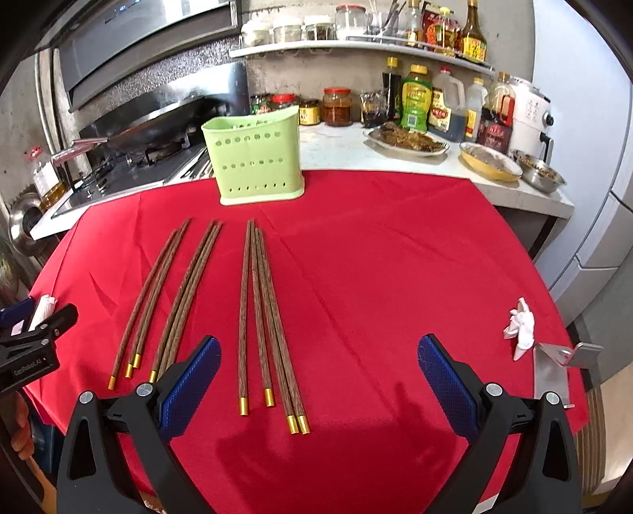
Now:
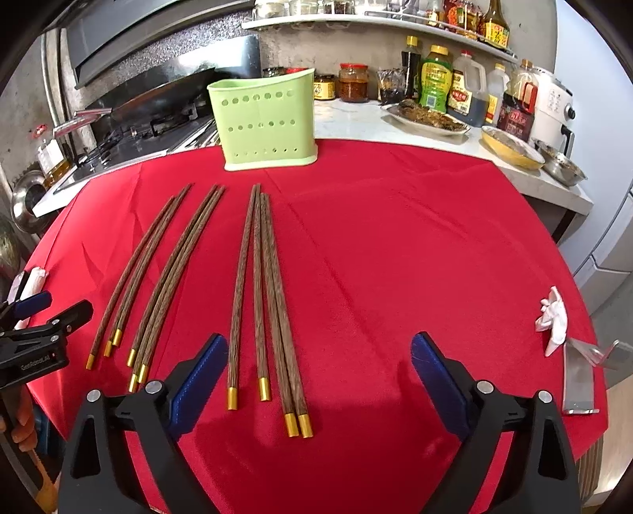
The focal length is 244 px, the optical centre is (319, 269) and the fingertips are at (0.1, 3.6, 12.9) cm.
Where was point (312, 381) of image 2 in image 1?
[309, 392]
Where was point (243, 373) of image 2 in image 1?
[251, 387]
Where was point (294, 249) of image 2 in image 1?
[288, 281]
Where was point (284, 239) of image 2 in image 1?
[278, 272]
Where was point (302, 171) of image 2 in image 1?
[291, 204]
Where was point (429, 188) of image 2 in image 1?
[407, 214]
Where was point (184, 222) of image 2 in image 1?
[188, 256]
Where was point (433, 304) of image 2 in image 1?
[409, 323]
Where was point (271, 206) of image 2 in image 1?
[265, 241]
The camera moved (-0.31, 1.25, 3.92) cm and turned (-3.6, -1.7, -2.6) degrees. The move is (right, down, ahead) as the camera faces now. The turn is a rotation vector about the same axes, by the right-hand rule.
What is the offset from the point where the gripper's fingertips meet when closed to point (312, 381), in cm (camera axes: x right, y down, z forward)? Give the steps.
Match in image 1: (309, 392)
Lens distortion: too large to triangulate
Depth by eye ~ 15.0 cm
Right of the camera ~ -0.5 cm
Down from the camera ~ 7.4 cm
From the fingertips = (right, down, depth) - fingertips = (-0.5, 7.4, 15.0) - (0.1, 3.6, 12.9) = (-0.6, 3.8, 2.1) cm
If I closed now, would that point be between the fingertips? no
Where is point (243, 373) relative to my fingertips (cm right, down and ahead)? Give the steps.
Match in image 1: (251, 387)
Lens distortion: too large to triangulate
Depth by eye ~ 15.3 cm
Right of the camera ~ -5.3 cm
Down from the camera ~ 7.3 cm
From the fingertips = (right, down, depth) - fingertips = (-5.3, 7.3, 15.3) - (0.1, 3.6, 12.9) = (-5.4, 3.7, 2.4) cm
If I closed now, would that point be between the fingertips? no
